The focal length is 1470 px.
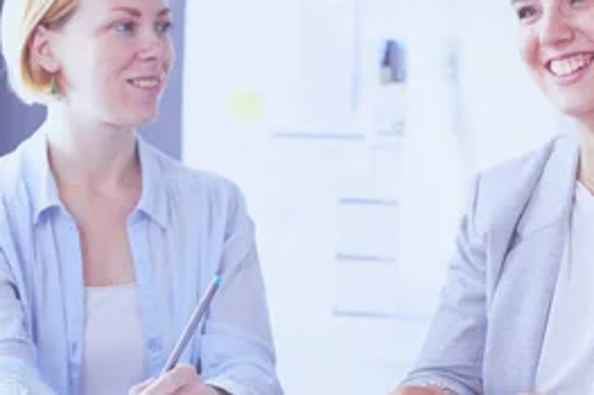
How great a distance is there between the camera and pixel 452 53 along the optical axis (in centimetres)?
319

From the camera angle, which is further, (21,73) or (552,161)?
(21,73)

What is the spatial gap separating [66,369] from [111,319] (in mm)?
108

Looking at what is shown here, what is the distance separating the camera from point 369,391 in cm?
323

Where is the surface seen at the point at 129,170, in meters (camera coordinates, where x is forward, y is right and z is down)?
(2.48, -0.28, -0.05)

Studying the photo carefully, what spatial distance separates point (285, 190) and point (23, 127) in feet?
2.17

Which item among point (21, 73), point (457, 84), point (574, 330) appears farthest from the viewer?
point (457, 84)

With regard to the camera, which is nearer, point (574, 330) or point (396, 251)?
point (574, 330)

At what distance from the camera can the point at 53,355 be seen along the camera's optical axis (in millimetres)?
2225

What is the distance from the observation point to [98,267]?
2335 mm

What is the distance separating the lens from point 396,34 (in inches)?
127

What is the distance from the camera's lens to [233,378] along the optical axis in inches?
83.8

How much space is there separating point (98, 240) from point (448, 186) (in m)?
1.06

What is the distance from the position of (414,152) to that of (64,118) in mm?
979

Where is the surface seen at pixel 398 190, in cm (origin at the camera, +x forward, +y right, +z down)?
(323, 22, -2)

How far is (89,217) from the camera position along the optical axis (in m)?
2.37

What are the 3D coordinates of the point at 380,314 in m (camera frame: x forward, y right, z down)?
(3.24, 0.18, 0.26)

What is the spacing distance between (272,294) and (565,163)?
1.29 m

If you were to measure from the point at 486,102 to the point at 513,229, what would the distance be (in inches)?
43.7

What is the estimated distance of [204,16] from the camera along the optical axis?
3341 mm

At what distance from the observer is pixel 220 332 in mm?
2258

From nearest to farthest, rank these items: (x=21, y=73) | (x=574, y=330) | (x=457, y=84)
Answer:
(x=574, y=330)
(x=21, y=73)
(x=457, y=84)

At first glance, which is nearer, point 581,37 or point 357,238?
point 581,37
